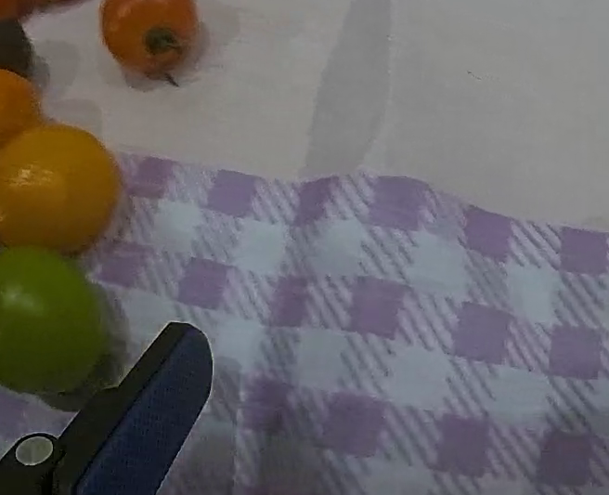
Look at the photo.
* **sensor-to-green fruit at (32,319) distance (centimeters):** 12.4
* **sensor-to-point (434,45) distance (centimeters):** 16.6
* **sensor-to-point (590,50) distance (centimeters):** 15.8
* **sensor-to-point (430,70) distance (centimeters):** 16.3
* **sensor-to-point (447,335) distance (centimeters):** 13.1
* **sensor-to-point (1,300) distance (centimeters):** 12.3
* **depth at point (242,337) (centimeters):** 14.7
